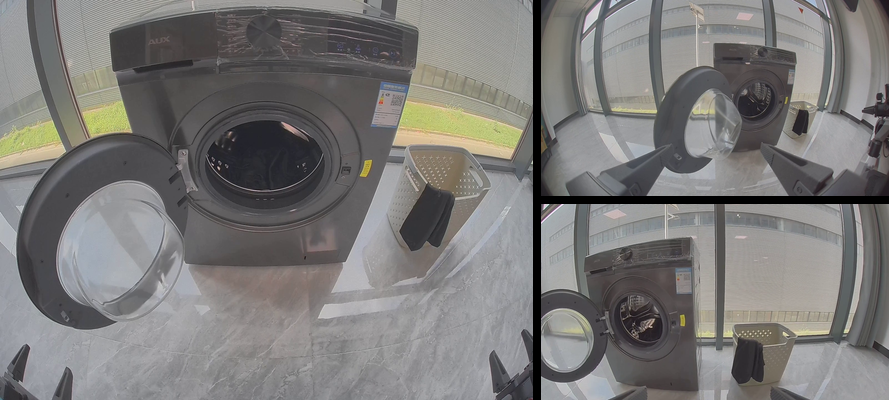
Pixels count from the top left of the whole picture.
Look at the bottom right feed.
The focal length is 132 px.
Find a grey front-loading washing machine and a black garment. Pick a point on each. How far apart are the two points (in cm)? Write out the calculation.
Grey front-loading washing machine: pixel (646, 312), depth ≈ 69.1 cm
Black garment: pixel (747, 359), depth ≈ 66.4 cm
Difference across the image ≈ 60.1 cm
Depth difference = 69.1 − 66.4 = 2.7 cm
Distance = √(difference across the image² + depth difference²) = √(60.1² + 2.7²) = 60.2 cm
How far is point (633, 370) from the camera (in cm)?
72.1
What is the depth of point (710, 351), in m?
1.204
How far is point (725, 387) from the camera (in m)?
0.803
